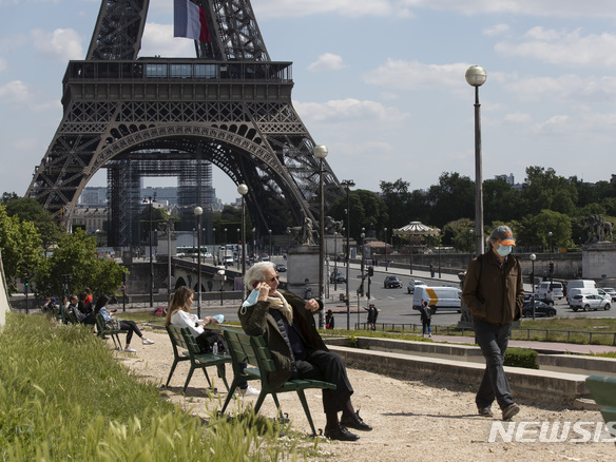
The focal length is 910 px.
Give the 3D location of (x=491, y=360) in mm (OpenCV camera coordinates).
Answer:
(1600, 1130, 7928)

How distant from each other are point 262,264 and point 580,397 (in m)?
3.15

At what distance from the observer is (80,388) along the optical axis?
6.68m

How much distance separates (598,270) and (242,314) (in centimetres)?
5503

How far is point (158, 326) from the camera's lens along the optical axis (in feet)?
84.1

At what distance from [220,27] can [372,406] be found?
72.1 m

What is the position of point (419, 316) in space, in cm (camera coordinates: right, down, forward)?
(546, 422, 4449)

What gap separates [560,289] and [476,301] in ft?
170

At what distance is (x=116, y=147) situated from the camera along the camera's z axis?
2779 inches

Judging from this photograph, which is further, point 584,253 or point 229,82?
point 229,82

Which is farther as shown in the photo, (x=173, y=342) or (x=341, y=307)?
(x=341, y=307)

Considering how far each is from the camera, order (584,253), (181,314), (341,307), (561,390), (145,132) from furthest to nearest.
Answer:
(145,132) → (584,253) → (341,307) → (181,314) → (561,390)

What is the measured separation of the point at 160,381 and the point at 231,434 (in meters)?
5.97

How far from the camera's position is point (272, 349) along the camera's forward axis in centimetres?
713

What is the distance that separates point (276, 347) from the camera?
23.5 ft

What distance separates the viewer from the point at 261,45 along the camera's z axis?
249ft

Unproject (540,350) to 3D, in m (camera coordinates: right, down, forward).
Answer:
(3.54, 1.82, 13.81)

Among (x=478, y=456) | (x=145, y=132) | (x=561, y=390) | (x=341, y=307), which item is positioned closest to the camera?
(x=478, y=456)

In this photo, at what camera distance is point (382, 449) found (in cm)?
634

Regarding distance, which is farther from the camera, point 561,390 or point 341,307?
point 341,307

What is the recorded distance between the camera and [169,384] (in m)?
10.2

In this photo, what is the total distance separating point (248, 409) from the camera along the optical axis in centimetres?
592

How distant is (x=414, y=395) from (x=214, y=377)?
10.4 ft
